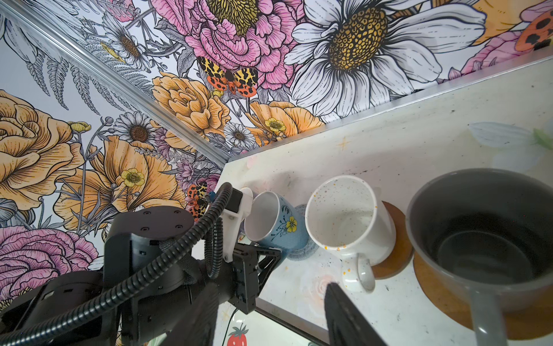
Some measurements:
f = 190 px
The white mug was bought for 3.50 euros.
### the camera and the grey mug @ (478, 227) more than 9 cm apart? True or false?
True

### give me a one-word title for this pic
Mugs

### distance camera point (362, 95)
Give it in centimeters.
42.0

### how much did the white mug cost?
3.50 euros

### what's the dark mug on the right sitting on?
It's sitting on a round brown coaster.

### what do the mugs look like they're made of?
They look like glazed ceramic.

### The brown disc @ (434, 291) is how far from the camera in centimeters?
21.4

